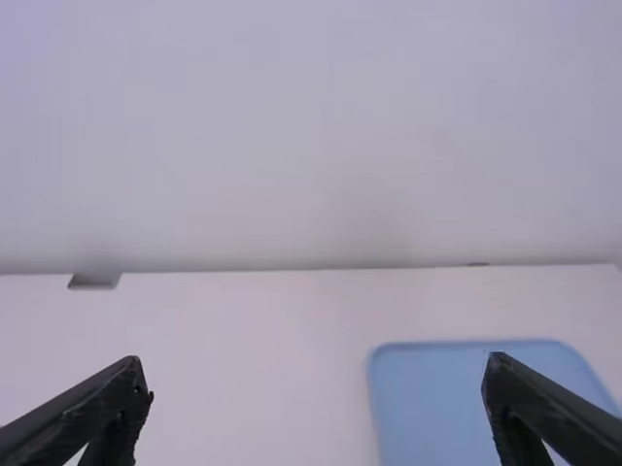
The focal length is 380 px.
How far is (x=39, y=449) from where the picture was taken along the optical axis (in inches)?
2.38

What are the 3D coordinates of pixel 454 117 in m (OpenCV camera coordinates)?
(0.175, -0.147, 0.466)

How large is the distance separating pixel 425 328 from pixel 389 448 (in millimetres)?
166

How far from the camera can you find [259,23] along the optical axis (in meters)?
0.39

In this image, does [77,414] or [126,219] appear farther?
[126,219]

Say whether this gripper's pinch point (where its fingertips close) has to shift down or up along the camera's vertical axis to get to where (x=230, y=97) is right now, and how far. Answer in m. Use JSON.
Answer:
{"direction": "up", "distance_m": 0.193}

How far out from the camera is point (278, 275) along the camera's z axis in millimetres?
559

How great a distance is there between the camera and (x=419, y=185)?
52.3 centimetres

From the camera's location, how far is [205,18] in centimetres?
37.9

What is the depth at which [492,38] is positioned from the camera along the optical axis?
1.350 feet

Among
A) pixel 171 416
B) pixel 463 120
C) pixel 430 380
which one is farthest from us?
pixel 463 120

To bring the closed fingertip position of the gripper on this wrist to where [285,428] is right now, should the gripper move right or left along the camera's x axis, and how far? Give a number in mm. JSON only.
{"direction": "left", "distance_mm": 28}

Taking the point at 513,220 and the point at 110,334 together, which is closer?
the point at 110,334

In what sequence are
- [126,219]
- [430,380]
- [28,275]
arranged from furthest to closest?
[28,275]
[126,219]
[430,380]

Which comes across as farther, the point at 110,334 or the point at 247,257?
the point at 247,257

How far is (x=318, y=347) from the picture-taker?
1.531ft

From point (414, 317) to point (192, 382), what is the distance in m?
0.29

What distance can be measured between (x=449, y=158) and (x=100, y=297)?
499 millimetres

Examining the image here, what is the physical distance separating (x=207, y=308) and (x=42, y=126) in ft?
0.94

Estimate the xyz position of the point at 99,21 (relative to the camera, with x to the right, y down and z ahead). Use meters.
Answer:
(-0.210, -0.214, 0.373)

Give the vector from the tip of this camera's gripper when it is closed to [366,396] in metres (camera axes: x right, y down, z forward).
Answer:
(0.060, 0.142, 0.326)

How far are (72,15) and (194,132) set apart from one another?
15.6 cm

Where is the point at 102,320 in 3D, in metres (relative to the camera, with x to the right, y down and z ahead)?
(-0.265, 0.105, 0.478)

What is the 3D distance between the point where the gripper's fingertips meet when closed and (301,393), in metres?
0.35

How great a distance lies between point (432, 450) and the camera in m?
0.38

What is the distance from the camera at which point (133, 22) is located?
375 mm

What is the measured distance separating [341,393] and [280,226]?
239 mm
